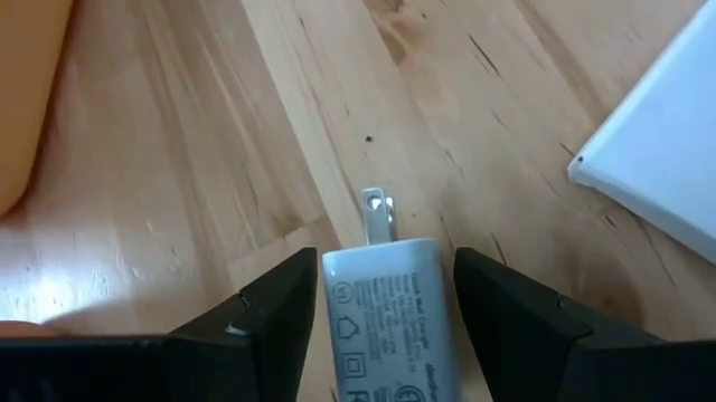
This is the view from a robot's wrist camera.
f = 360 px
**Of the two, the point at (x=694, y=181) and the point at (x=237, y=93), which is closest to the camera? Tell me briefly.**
It's the point at (x=694, y=181).

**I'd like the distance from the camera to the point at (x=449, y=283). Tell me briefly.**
Around 11.2 cm.

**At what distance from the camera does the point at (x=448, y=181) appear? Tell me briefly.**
Depth: 11.6 cm.

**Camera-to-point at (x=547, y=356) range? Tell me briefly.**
Estimated at 6.1 cm.

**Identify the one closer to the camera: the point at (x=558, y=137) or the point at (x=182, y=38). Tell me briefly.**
I'd say the point at (x=558, y=137).

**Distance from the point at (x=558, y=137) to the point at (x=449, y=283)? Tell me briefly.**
It comes to 5.5 cm.

